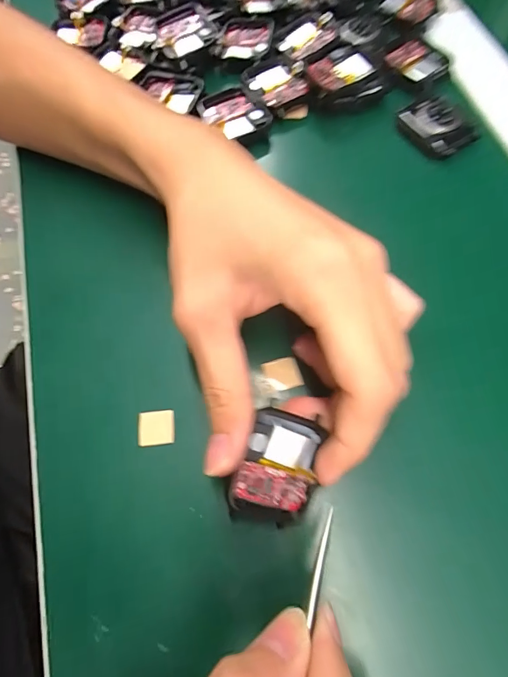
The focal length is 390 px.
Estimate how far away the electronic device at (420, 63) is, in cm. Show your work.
Edges: (384, 63), (448, 63)
Actual span ≈ 4.3 cm
Span in pixels = 448 - 384 = 64 px
Depth = focal length · actual span / span in pixels = 390 · 4.3 / 64 = 26.2 cm
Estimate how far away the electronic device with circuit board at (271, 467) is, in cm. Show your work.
Edges: (297, 416), (260, 522)
Actual span ≈ 4.8 cm
Span in pixels = √((297 - 260)² + (522 - 416)²) = 112 px
Depth = focal length · actual span / span in pixels = 390 · 4.8 / 112 = 16.7 cm
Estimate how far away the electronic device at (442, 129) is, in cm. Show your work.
Edges: (411, 103), (456, 153)
Actual span ≈ 4.1 cm
Span in pixels = √((456 - 411)² + (153 - 103)²) = 67 px
Depth = focal length · actual span / span in pixels = 390 · 4.1 / 67 = 23.9 cm
